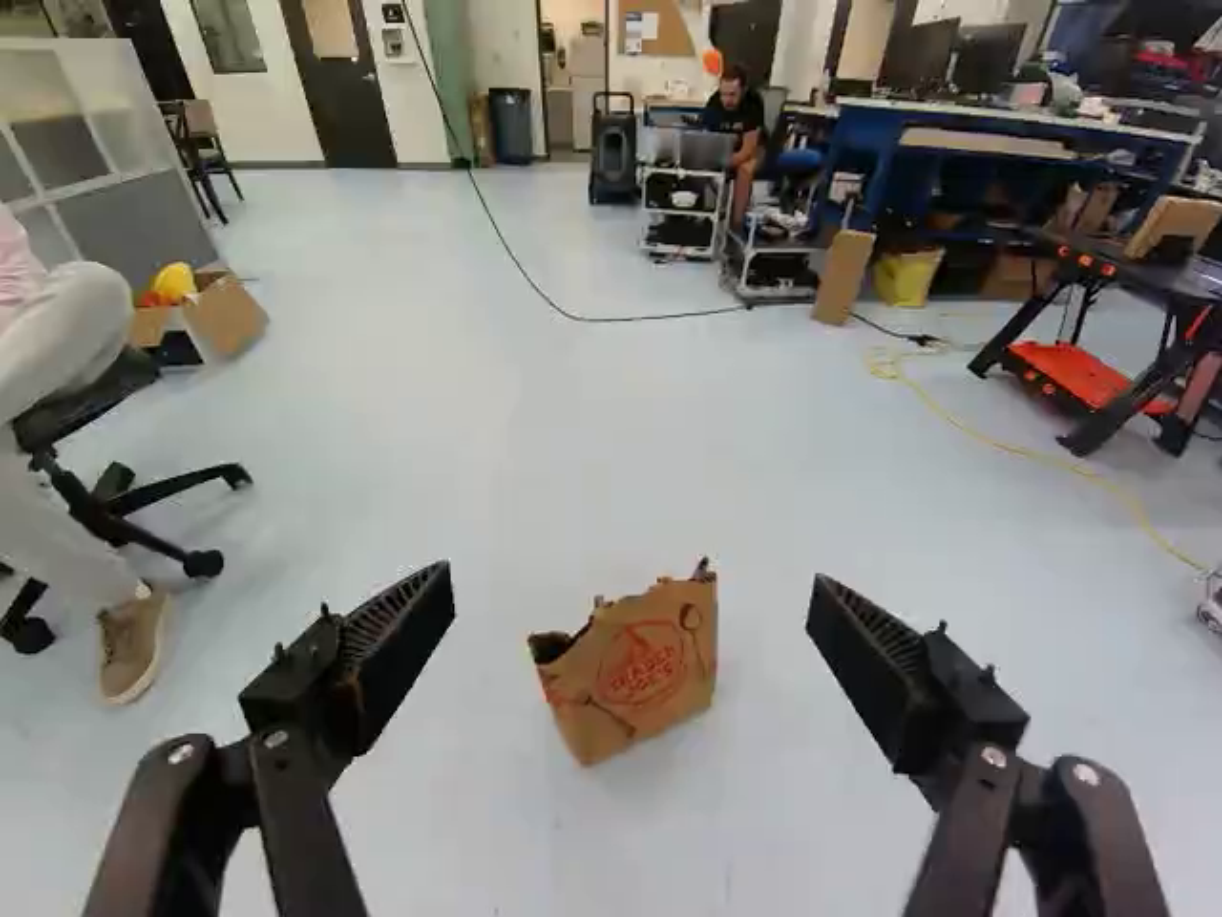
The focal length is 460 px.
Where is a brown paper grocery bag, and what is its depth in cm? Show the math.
Position in the image: (638, 671)
Endpoints: (549, 702), (717, 629)
Apparent size = √((717 − 549)² + (702 − 629)²) = 183 px
Physical size ≈ 33.6 cm
Depth = focal length × physical size / apparent size = 460 × 33.6 / 183 = 84.5 cm
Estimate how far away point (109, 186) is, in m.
1.680
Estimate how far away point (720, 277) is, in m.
3.092
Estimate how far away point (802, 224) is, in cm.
278.5
